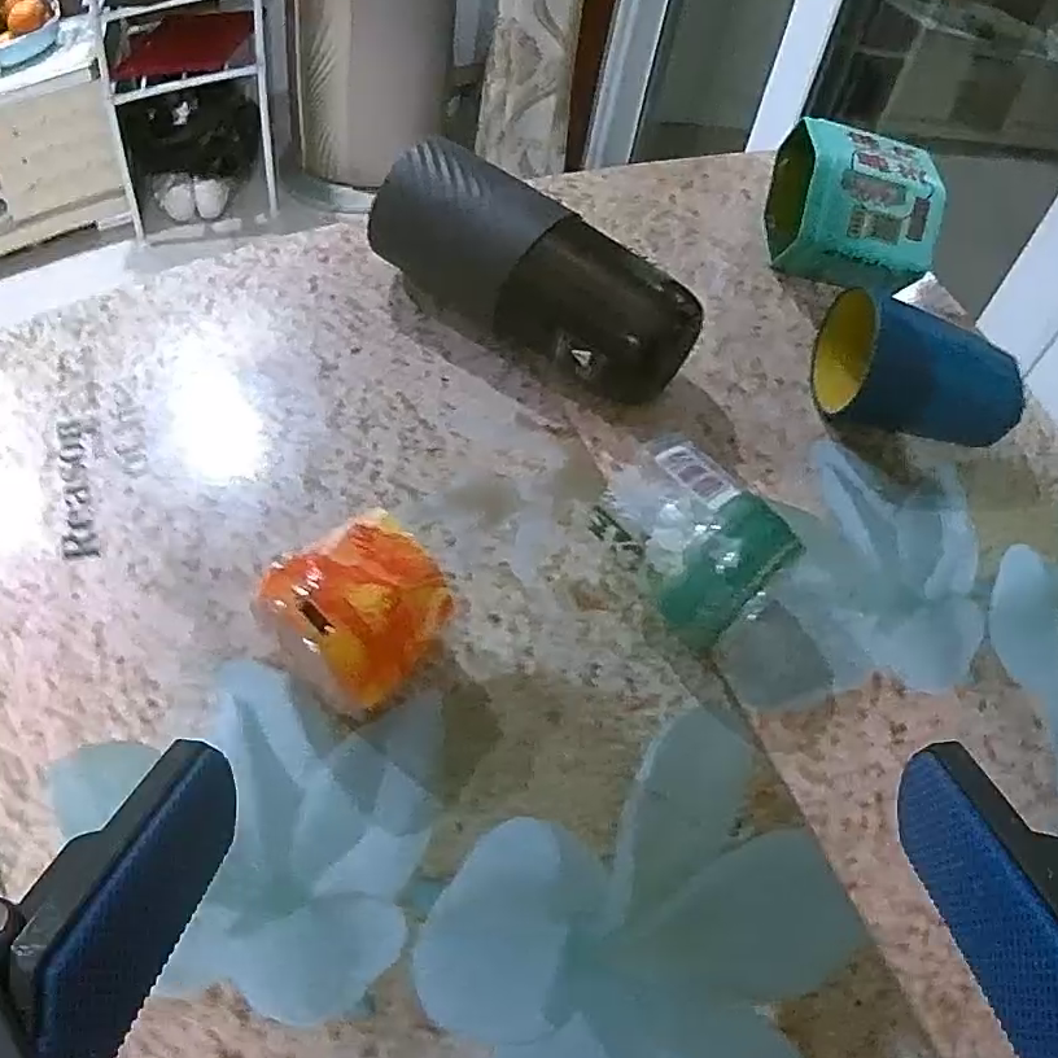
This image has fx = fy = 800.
[request] Seen by the camera, which item is not farther left, the black cylinder near (492,246) or the blue cup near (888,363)?
[reply] the blue cup
[request] Camera's view: is leftward or rightward the way to push the black cylinder near (492,246) so it ends up touching the blue cup?
[reply] rightward
[request] Hit the teal box near (852,211) sideways toward the farthest side edge of the frame. Which way is that, right or left?
[reply] left
